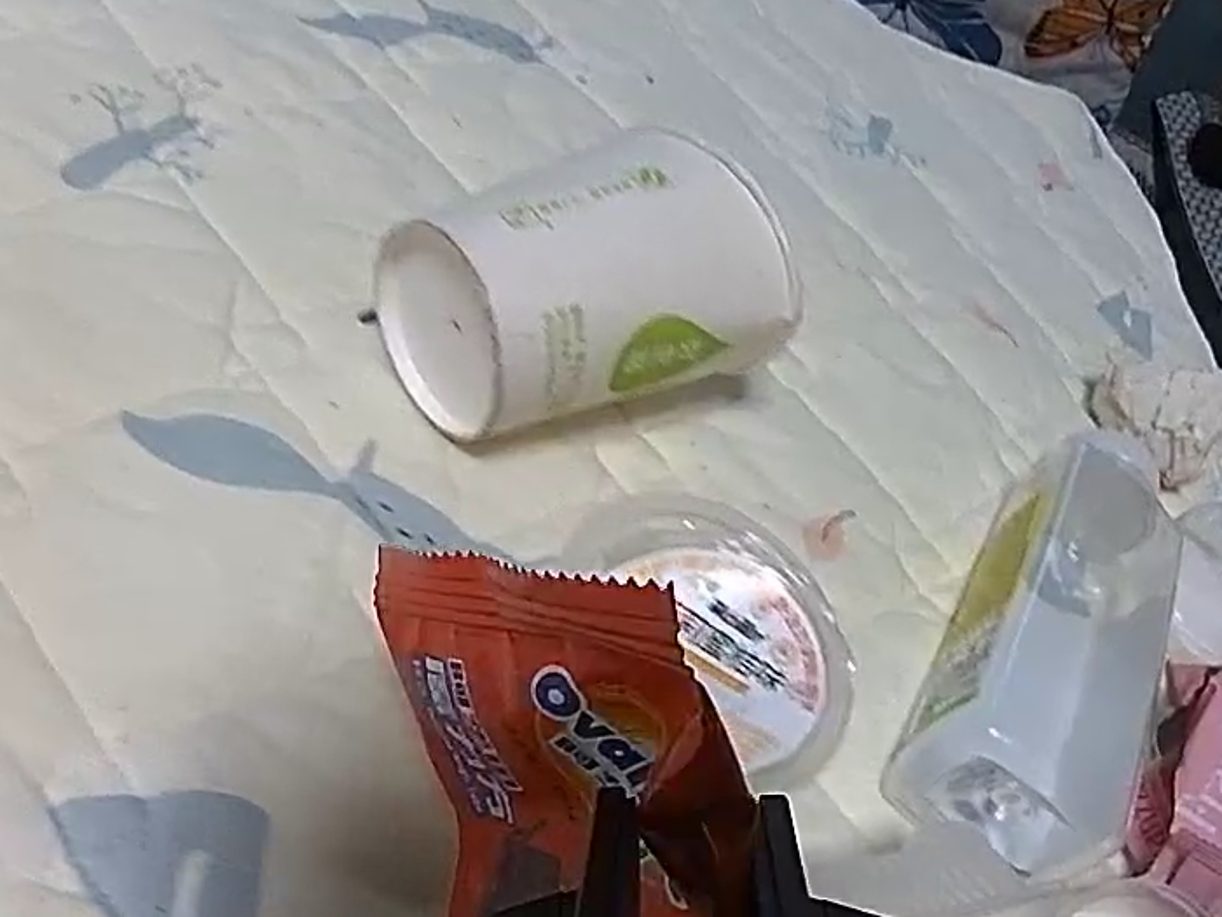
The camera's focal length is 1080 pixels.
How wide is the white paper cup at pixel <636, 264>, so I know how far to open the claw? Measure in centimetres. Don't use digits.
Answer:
Six centimetres.
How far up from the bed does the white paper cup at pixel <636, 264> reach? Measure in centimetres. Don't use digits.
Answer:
Six centimetres.
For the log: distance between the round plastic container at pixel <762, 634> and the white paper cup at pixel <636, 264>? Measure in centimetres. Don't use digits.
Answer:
Nine centimetres.
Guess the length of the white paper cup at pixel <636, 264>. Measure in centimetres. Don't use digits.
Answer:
Ten centimetres.
